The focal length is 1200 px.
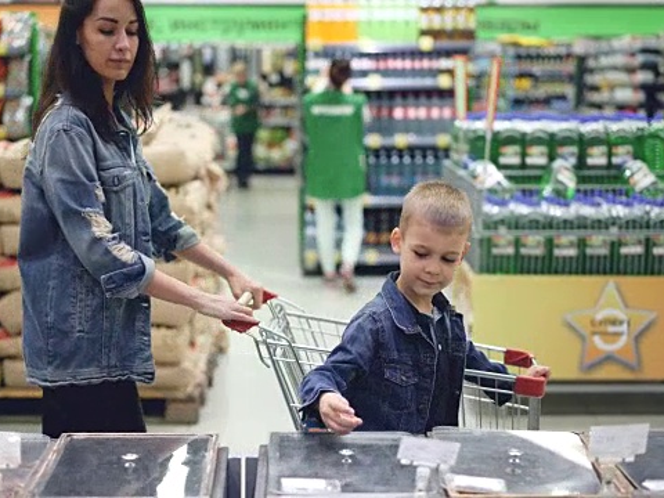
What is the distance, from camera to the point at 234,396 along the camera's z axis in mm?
6229

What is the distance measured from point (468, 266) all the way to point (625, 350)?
862mm

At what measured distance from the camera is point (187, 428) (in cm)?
562

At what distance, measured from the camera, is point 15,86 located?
331 inches

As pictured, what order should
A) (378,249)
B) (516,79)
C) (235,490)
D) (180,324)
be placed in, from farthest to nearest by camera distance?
(516,79), (378,249), (180,324), (235,490)

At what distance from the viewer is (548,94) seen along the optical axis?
1599 cm

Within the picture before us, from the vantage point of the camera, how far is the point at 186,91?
17510mm

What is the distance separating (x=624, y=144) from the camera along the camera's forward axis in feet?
21.1

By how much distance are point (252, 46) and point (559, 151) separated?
11.8 m

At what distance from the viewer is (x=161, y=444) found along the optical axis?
2.17 metres

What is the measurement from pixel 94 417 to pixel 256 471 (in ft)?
2.91

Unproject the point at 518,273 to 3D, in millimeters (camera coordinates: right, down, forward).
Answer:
(882, 115, 5709)

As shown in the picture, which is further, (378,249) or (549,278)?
(378,249)

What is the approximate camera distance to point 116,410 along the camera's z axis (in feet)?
9.75

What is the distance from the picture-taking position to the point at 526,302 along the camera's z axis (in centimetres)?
568

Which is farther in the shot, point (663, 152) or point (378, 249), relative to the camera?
point (378, 249)

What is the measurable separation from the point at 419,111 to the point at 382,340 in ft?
24.5

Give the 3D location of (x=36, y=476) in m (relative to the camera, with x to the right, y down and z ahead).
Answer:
(-0.49, 0.38, 2.00)

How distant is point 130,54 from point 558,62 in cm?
1392

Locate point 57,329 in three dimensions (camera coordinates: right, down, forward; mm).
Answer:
(-652, 192, 2851)

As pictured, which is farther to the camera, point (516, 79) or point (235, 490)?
point (516, 79)

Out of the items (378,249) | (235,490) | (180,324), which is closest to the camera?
(235,490)

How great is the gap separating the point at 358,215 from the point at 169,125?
2165 millimetres
